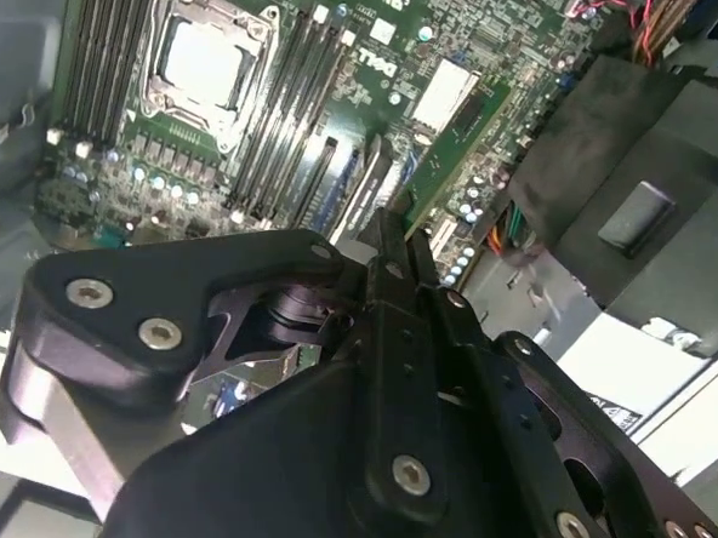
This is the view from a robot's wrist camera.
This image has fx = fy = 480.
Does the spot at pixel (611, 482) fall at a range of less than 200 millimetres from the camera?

yes

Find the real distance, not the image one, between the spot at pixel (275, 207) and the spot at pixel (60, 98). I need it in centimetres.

about 16.4 centimetres

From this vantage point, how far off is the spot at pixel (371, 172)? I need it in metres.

about 0.275 metres

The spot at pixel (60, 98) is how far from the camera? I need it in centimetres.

about 32.8 centimetres

